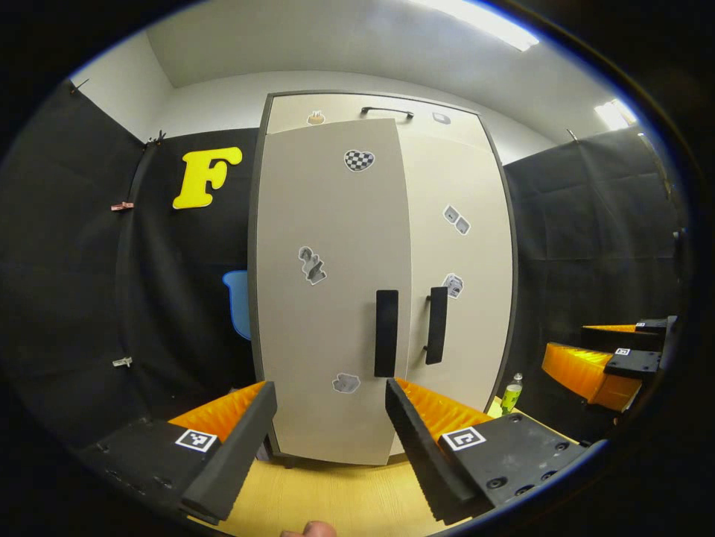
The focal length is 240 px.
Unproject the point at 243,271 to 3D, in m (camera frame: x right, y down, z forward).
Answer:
(-0.449, 0.011, 0.869)

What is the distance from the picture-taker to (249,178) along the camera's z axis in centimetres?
87.5

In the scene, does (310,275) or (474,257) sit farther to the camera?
(474,257)

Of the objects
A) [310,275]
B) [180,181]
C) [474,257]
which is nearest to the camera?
[310,275]

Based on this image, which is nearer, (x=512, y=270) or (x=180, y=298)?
(x=512, y=270)

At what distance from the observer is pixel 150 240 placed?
2.292ft

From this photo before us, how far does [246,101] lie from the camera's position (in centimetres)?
90.8

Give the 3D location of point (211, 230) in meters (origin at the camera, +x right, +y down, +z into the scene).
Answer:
(-0.587, -0.182, 0.826)

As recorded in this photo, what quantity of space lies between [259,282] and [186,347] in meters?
0.76

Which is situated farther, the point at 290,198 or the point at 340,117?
the point at 340,117

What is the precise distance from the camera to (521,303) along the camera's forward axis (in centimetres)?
93.6

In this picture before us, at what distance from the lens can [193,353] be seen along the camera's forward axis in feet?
2.51

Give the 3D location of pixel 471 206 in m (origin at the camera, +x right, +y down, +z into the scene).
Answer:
(0.227, -0.138, 0.419)

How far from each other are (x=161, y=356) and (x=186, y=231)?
62.1 centimetres

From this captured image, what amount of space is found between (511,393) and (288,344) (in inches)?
29.47

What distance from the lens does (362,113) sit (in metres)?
0.44

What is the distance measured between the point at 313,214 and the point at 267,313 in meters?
0.19

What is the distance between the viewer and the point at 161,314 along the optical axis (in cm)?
71.2

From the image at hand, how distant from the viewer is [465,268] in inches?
16.14

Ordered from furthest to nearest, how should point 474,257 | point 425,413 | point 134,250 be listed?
point 134,250, point 474,257, point 425,413

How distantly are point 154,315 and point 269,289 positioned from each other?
793 mm

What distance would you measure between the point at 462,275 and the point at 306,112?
515 mm

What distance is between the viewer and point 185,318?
0.76 metres
